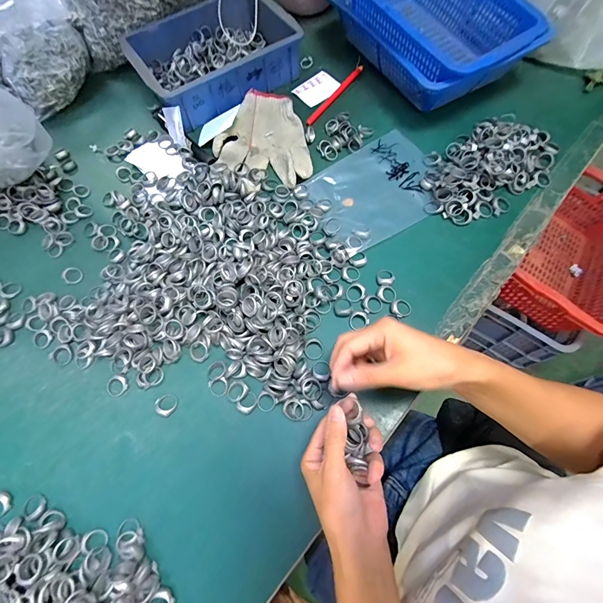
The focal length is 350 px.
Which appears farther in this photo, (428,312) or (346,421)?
(428,312)

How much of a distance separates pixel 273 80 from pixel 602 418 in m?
0.628

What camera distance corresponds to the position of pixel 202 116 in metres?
0.551

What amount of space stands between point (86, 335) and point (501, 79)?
717mm

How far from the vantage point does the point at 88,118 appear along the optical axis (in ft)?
1.956

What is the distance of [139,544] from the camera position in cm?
32.6

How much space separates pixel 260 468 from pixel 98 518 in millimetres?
164

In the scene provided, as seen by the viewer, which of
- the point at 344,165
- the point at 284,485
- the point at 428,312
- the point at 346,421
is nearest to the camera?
the point at 346,421

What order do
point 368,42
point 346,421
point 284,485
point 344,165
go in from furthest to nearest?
point 368,42 > point 344,165 > point 284,485 > point 346,421

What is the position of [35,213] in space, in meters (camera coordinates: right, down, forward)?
(-0.373, -0.124, 0.488)

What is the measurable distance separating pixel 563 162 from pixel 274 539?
60.4cm

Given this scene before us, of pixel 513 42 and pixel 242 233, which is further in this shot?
pixel 513 42

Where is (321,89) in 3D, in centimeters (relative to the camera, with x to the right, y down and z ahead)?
(3.4, -35.7, 58.5)

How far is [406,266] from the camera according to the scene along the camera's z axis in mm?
437

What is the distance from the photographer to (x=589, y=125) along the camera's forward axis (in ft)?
1.733

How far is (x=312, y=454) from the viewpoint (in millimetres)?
316

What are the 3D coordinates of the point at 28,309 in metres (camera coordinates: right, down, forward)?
(-0.345, 0.010, 0.440)

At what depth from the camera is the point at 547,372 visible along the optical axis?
1095 millimetres

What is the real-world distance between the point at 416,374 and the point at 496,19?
24.01 inches

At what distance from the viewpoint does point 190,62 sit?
1.929 ft

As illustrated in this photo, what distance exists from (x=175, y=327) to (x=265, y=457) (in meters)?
0.180

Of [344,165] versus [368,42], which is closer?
[344,165]

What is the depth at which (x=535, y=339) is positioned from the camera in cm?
86.5
